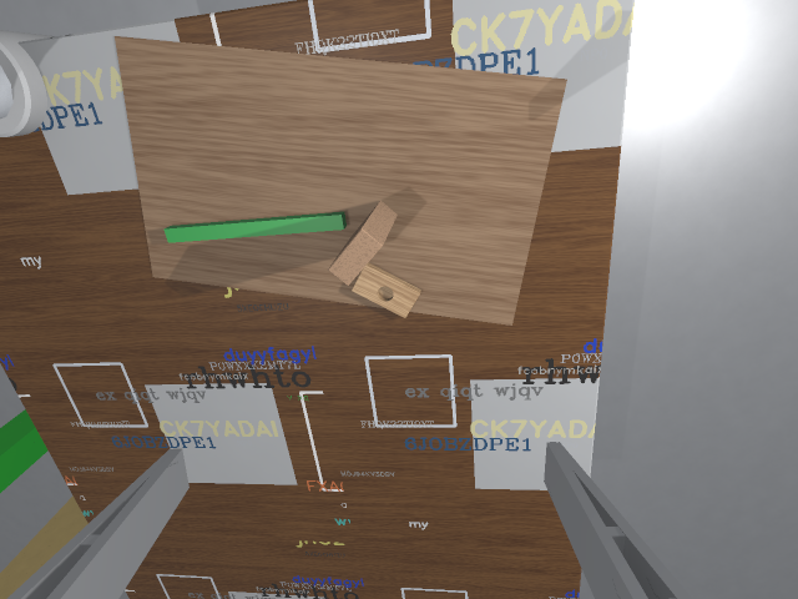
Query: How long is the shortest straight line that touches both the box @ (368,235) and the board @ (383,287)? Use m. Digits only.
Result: 0.013
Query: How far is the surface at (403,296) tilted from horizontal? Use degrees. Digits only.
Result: 0
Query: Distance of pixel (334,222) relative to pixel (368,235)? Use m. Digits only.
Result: 0.094
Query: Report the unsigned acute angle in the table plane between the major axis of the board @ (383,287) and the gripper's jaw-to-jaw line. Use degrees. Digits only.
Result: 29
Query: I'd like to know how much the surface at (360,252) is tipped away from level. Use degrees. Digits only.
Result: 0
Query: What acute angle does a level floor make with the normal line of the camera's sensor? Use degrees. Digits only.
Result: 64
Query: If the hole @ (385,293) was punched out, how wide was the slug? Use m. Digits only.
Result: 0.016
